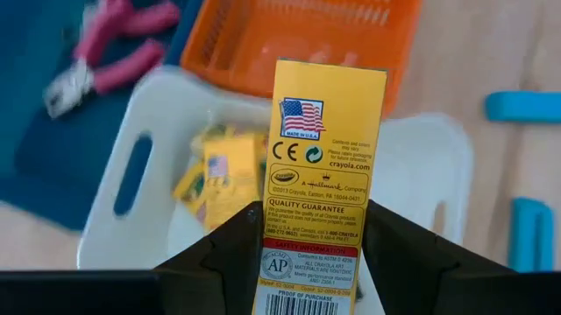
> How far back from the lens is the spot at pixel (262, 269)?
9.8cm.
> Camera distance of the spot at pixel (74, 164)?
25.4cm.
> How far does the spot at pixel (266, 23) lie from the point of view of this shot?
25.9cm.
> Let me know whether the spot at pixel (50, 120) is farther from the camera than 10cm. Reply YES or NO.
YES.
> Is distance camera to the spot at pixel (495, 253) smaller than 15cm? Reply YES or NO.
NO.
> Please estimate how far the spot at pixel (50, 120) lies from the spot at pixel (74, 164).
5.6cm.
